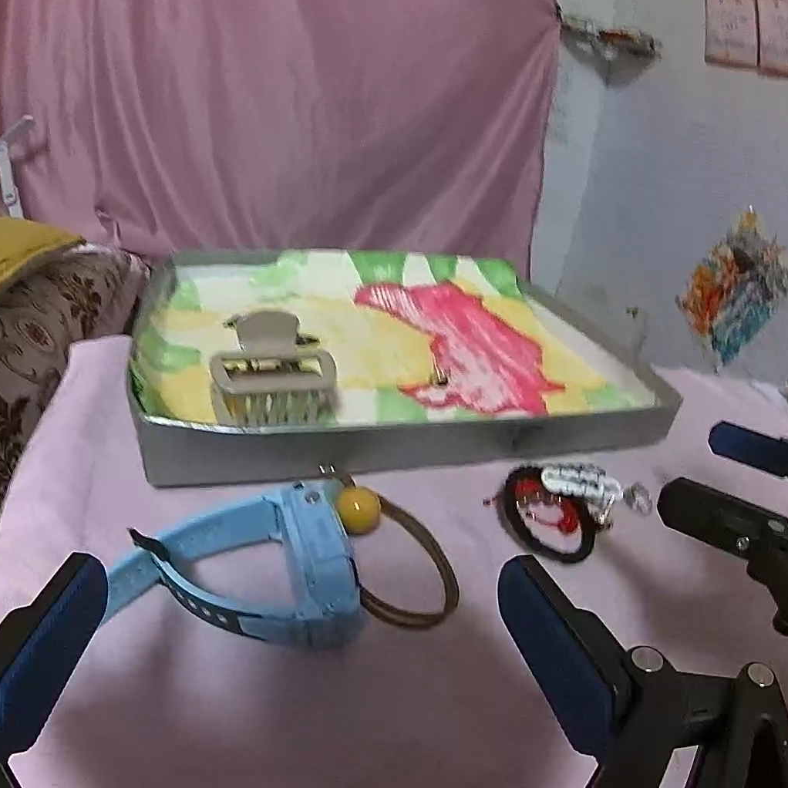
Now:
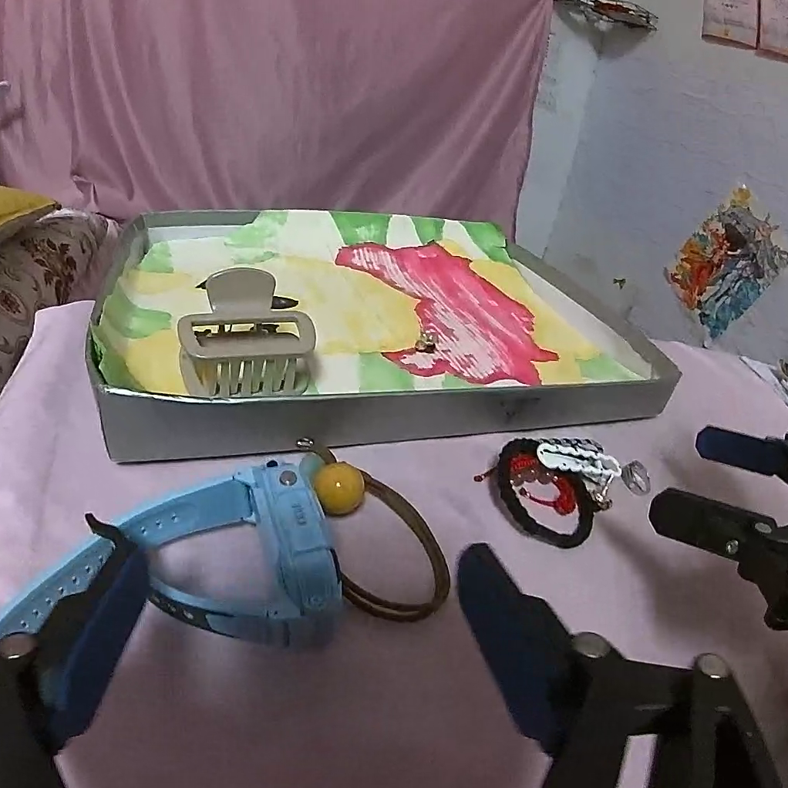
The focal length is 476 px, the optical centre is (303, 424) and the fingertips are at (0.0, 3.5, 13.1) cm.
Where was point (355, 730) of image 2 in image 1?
[371, 725]
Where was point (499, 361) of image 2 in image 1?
[508, 393]
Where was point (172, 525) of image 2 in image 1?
[205, 540]
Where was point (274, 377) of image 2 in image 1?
[298, 409]
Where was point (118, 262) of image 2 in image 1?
[149, 300]
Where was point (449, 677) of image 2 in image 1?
[458, 679]
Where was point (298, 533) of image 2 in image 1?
[322, 544]
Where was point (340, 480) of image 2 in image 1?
[359, 502]
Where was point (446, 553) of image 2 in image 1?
[455, 568]
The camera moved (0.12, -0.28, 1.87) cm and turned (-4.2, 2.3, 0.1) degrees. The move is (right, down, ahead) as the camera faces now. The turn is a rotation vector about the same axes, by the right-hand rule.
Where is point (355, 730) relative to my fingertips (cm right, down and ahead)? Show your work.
Same point in image 1: (371, 725)
Lens distortion: large, but it mostly cancels out here
Without the rotation = (371, 725) rotated by (4.2, -2.3, -0.1) degrees = (350, 677)
Parallax in y = 677 − 730 = -53 px
Pixels from centre = 677 − 424 = 253 px
Depth = (focal length × move down − pixels from centre × move ahead) / parallax = (476 × (-0.28) − 253 × 1.87) / (-53) = (-133.28 − 473.11) / (-53) = -606.39 / (-53) = 11.4 cm
Right of the camera ≈ 1.5 cm
Down from the camera ≈ 8.7 cm
From the fingertips = (right, down, depth) − fingertips = (1.5, 8.7, 11.4) − (0.0, 3.5, 13.1) = (1.5, 5.2, -1.7) cm
Would the fingertips close on that exact spot? no
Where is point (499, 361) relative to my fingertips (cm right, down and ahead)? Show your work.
Same point in image 1: (508, 393)
Lens distortion: too large to triangulate
Depth by eye ≈ 27.5 cm
Right of the camera ≈ 12.1 cm
Down from the camera ≈ -3.9 cm
From the fingertips = (right, down, depth) − fingertips = (12.1, -3.9, 27.5) − (0.0, 3.5, 13.1) = (12.1, -7.4, 14.4) cm
Would the fingertips close on that exact spot? no
